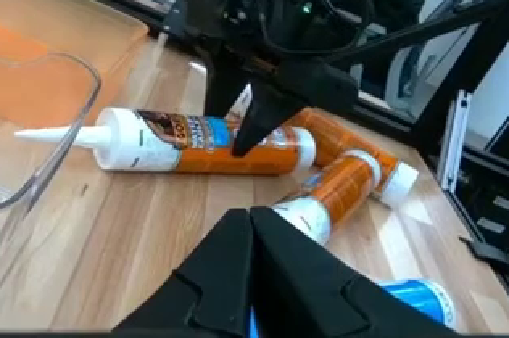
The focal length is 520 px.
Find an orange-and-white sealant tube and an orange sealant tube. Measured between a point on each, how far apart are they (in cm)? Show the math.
Orange-and-white sealant tube: pixel (139, 139), depth ≈ 42.1 cm
Orange sealant tube: pixel (335, 189), depth ≈ 45.6 cm
Difference in the image plane ≈ 17.3 cm
Depth difference = 45.6 - 42.1 = 3.5 cm
Straight-line distance = sqrt(difference in the image plane^2 + depth difference^2) = sqrt(17.3^2 + 3.5^2) = 17.7 cm
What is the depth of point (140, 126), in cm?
42.4
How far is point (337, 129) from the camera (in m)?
0.590
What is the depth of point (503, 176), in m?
0.833
